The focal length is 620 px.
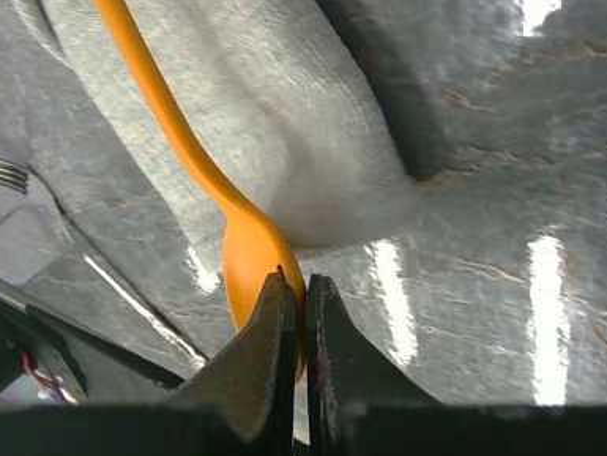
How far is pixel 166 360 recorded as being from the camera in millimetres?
350

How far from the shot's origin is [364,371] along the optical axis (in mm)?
89

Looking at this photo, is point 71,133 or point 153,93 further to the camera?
point 71,133

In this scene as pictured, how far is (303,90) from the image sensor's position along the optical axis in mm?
133

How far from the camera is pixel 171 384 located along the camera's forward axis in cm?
37.9

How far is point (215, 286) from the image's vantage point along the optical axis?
0.26 meters

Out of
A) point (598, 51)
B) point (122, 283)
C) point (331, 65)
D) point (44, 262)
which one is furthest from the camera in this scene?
point (44, 262)

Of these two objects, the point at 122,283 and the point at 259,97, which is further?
the point at 122,283

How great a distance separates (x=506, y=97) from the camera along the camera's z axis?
0.414 feet

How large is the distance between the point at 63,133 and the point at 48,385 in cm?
33.6

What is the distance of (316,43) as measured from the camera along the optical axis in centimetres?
13.0

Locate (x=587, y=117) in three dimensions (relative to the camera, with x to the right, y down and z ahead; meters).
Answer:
(0.055, -0.022, 0.118)

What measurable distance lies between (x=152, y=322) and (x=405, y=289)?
0.18m

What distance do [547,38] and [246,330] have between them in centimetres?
7.7

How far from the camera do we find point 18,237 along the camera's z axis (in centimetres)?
38.9

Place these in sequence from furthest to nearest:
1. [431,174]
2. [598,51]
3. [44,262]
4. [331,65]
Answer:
1. [44,262]
2. [431,174]
3. [331,65]
4. [598,51]

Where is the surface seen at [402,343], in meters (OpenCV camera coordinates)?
(0.032, 0.037, 0.201)

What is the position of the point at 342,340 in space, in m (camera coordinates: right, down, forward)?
(0.006, 0.018, 0.102)

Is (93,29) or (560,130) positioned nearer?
(560,130)

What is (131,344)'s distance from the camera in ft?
1.22

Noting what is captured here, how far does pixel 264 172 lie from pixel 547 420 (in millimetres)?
132

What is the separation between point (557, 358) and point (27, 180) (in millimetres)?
270
